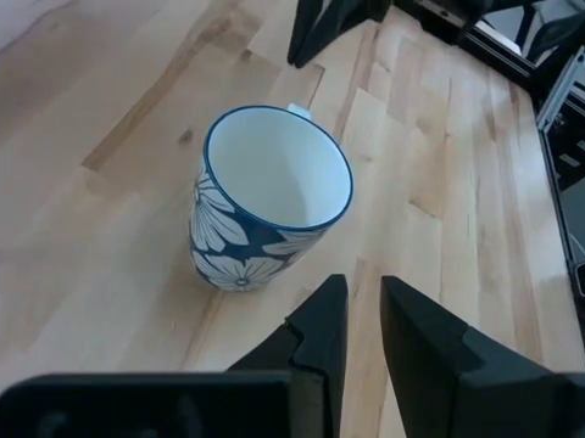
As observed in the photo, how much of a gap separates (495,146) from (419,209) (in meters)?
0.202

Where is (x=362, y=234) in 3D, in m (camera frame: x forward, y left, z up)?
(0.314, -0.057, -0.012)

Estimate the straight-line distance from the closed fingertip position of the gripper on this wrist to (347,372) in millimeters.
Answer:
171

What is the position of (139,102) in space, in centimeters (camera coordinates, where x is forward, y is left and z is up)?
(29.7, 11.0, 8.4)

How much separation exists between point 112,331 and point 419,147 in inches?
12.75

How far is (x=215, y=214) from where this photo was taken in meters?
0.203

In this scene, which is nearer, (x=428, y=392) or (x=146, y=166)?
(x=428, y=392)

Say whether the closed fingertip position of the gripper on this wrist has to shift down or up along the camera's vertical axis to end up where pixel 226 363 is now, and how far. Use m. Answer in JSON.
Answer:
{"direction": "down", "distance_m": 0.065}

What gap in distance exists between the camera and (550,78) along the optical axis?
2.249 feet

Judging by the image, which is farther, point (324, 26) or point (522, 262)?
point (522, 262)

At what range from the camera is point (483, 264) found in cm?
34.7

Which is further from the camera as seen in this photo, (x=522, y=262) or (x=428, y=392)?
(x=522, y=262)

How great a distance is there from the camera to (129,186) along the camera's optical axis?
26.5 centimetres

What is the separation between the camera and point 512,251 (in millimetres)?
373

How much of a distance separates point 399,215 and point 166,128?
19.9cm

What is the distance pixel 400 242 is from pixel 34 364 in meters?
0.253

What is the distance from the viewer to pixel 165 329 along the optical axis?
23.3cm

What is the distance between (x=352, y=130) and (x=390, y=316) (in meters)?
0.317

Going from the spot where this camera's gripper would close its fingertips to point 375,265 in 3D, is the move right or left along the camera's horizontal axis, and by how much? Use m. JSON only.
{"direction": "right", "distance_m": 0.045}

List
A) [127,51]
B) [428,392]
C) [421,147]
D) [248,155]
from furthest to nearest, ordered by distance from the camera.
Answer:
[421,147] > [127,51] > [248,155] > [428,392]

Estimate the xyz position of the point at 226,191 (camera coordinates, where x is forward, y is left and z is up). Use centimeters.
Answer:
(19.8, 3.2, 1.3)

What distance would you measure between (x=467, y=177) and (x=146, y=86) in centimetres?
31.7

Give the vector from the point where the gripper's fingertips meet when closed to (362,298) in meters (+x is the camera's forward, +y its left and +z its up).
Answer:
(0.179, -0.032, -0.039)

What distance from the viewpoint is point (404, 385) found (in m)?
0.082

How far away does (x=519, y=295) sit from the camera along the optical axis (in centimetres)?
34.6

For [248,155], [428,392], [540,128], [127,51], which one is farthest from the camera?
[540,128]

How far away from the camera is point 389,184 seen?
357 mm
